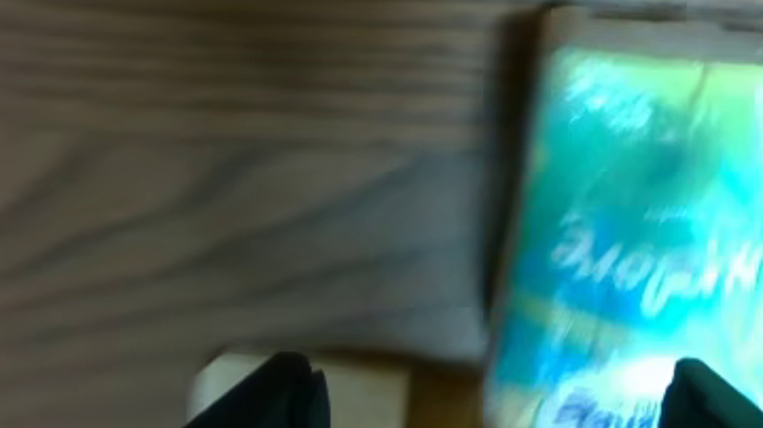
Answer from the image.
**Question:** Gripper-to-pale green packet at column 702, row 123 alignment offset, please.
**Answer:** The move is 3.4 centimetres right and 2.9 centimetres up.

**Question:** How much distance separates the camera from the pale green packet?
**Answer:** Its depth is about 10.5 centimetres.

